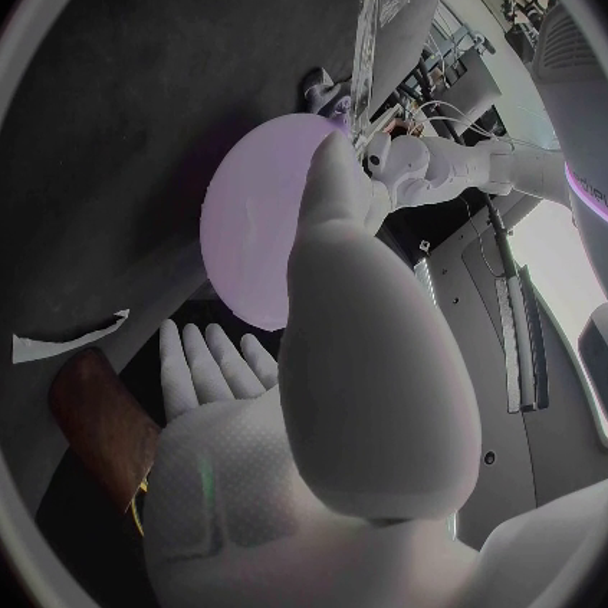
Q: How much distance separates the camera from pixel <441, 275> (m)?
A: Maybe 2.081 m.
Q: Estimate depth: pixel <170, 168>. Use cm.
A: It's roughly 10.9 cm from the lens.
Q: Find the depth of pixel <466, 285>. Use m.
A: The camera is 1.625 m from pixel <466, 285>.
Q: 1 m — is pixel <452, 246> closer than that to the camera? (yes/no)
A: no
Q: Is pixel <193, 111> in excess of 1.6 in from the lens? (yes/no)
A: yes
